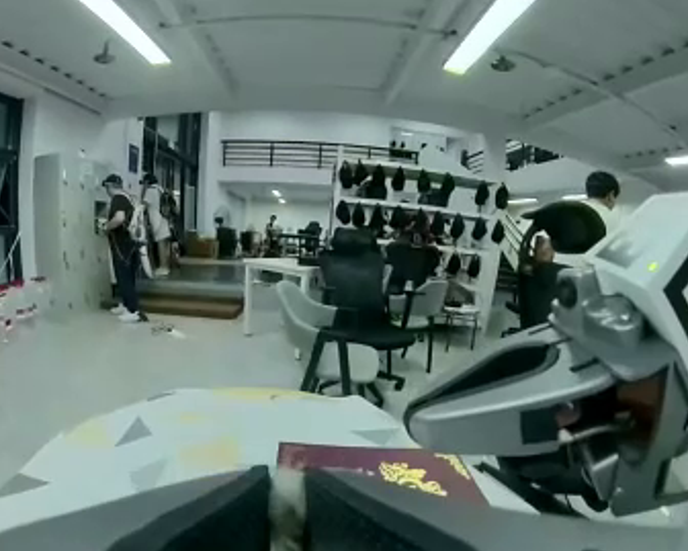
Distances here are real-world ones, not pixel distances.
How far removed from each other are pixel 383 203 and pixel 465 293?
132.3 centimetres

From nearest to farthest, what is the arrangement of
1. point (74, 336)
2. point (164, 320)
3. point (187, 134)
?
point (74, 336) → point (164, 320) → point (187, 134)

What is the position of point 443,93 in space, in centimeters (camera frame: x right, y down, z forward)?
(125.4, -220.5, 357.3)

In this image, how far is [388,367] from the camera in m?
2.264

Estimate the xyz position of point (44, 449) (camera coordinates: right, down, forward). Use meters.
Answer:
(-0.370, 0.214, 0.233)

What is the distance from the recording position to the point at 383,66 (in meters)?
3.102

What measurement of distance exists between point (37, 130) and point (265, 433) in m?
4.120

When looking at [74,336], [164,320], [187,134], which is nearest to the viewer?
[74,336]

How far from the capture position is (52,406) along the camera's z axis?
1177 millimetres

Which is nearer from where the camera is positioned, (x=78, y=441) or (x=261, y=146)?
(x=78, y=441)

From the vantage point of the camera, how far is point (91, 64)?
7.789 ft

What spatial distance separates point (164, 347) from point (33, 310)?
163.2cm

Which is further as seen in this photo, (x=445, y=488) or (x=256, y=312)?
(x=256, y=312)

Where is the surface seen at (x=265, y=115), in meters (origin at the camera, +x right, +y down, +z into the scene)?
(-1.257, -2.797, 4.989)

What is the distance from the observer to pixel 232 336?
278.3 centimetres

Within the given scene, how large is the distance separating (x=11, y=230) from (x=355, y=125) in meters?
5.315

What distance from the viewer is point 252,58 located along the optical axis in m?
2.899

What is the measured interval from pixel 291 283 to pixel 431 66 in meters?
2.907

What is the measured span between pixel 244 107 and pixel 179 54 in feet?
3.619

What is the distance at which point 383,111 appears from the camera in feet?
12.333

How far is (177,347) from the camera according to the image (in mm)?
2359

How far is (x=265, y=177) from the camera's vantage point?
5090mm
